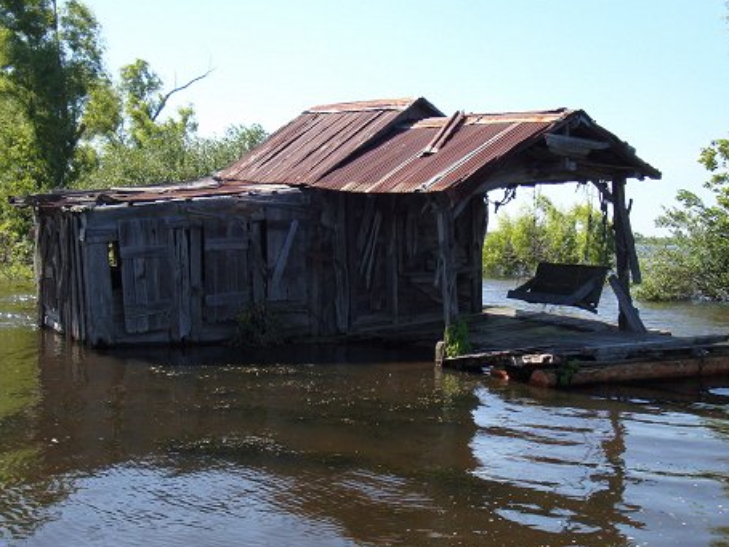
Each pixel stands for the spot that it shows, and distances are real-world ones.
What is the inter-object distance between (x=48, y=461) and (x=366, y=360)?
7.08m

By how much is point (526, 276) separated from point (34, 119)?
1898cm

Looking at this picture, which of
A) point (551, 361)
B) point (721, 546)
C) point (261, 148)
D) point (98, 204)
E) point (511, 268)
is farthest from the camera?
point (511, 268)

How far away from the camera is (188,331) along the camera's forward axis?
15897 mm

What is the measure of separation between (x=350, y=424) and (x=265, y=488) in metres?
2.59

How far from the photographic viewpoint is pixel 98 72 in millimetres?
38830

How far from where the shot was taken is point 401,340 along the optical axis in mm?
17062

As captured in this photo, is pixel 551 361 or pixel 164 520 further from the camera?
pixel 551 361

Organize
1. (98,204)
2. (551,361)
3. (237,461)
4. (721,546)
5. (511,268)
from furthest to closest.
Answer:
1. (511,268)
2. (98,204)
3. (551,361)
4. (237,461)
5. (721,546)

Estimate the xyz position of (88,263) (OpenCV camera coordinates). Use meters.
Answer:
(-4.16, -0.14, 15.11)

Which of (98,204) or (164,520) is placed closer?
(164,520)

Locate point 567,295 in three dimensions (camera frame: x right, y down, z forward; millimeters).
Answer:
(3103, 342, 15191)

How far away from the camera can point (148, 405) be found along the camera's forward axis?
11559 mm

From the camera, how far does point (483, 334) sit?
15.5 m

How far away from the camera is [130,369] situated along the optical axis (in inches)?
549

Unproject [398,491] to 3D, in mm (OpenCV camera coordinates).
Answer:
(274, 1776, 8111)

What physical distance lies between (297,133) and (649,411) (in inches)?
416

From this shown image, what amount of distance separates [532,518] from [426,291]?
9865mm

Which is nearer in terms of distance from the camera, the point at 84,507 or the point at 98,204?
the point at 84,507

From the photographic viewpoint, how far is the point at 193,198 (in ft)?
51.8

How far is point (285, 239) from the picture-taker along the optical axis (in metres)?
16.5

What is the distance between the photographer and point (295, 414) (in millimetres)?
11154

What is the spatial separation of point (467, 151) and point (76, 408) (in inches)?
260
